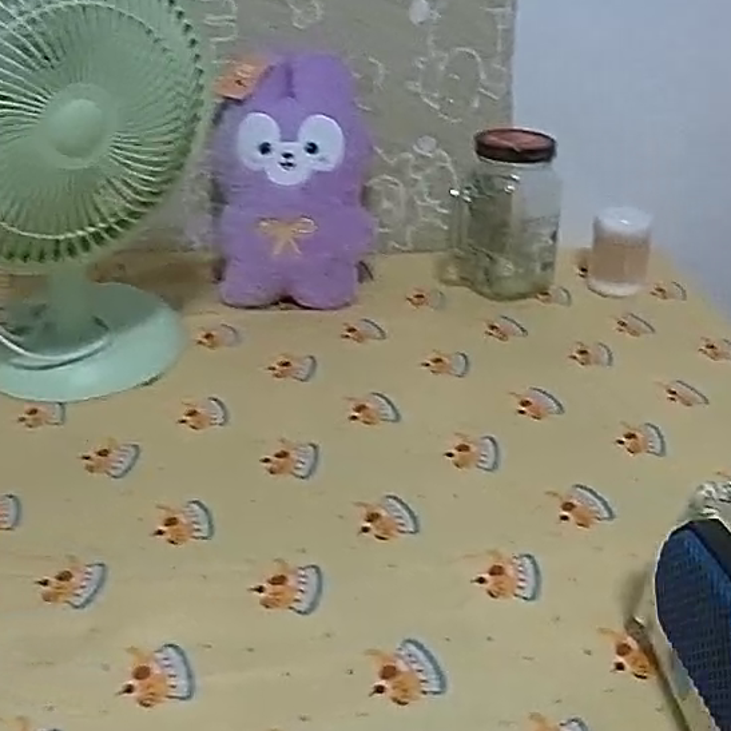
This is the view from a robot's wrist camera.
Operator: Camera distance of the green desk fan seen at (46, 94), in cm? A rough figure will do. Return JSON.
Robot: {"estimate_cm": 46}
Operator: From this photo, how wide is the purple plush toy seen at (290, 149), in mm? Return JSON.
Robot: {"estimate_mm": 125}
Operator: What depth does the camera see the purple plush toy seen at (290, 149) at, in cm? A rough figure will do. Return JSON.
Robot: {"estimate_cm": 69}
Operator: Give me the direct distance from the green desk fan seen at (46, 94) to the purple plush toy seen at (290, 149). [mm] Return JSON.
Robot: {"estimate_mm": 269}
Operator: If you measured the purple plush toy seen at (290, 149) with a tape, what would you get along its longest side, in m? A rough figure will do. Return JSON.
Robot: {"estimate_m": 0.22}
